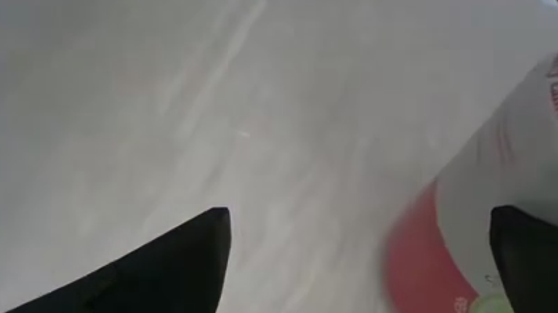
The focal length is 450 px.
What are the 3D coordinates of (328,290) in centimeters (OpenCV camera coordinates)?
(2.0, 5.5, 18.4)

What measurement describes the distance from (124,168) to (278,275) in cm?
7.9

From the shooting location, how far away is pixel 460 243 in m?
0.131

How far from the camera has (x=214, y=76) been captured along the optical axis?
0.758 ft

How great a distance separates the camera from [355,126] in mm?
229

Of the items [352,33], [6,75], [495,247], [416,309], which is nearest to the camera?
[495,247]

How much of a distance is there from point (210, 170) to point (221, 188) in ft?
0.034

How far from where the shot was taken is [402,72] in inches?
10.03

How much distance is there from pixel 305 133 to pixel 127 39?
0.103 meters

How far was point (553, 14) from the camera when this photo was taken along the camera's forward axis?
31.1 cm

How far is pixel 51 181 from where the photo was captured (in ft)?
0.624

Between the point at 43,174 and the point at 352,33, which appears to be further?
the point at 352,33

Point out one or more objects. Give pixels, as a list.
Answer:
- can (537, 213)

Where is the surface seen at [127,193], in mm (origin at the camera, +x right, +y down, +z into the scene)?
(-62, 15, 192)

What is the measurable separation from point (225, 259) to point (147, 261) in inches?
1.12

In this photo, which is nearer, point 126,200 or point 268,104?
point 126,200

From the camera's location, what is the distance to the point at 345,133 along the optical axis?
22.6cm

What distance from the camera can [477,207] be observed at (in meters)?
0.123
